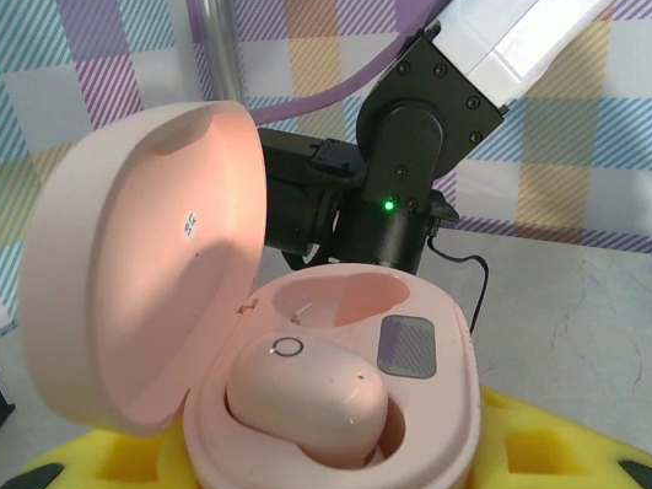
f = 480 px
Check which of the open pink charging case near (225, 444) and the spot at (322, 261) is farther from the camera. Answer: The spot at (322, 261) is deeper.
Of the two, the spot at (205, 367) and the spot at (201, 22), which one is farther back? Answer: the spot at (201, 22)
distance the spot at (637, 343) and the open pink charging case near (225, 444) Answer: Best guess: 46.6 centimeters.
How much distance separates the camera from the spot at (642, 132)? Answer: Its depth is about 57.3 centimeters.
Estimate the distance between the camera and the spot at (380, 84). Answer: Somewhere near 23.2 centimeters.
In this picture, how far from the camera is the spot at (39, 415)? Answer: The depth is 40.5 centimeters.
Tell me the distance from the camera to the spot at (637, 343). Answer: It's 41.8 centimeters away.
